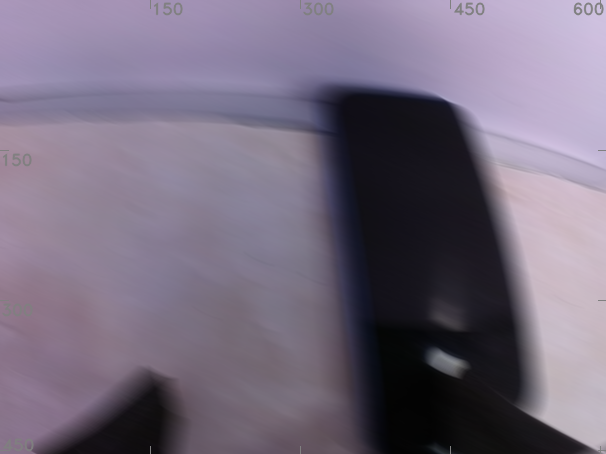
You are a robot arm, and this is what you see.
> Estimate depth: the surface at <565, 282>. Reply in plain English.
The range from the camera to the surface at <565, 282> is 12.6 cm.
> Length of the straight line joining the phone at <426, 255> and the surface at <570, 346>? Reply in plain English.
The phone at <426, 255> and the surface at <570, 346> sit about 9.3 cm from each other.
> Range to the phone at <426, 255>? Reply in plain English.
In camera coordinates, the phone at <426, 255> has a depth of 11.4 cm.
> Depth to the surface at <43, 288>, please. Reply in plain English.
The surface at <43, 288> sits 10.3 cm from the camera.
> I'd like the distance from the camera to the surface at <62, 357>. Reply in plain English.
Seen from the camera, the surface at <62, 357> lies at a depth of 9.5 cm.
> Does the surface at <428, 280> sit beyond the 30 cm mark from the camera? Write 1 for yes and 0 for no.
0
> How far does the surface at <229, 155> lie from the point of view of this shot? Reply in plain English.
From the lens, the surface at <229, 155> is about 13.0 cm away.
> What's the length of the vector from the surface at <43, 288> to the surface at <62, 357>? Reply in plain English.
Going straight from the surface at <43, 288> to the surface at <62, 357> covers 2.9 cm.
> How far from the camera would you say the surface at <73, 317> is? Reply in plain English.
The camera sees the surface at <73, 317> at a depth of 10.1 cm.
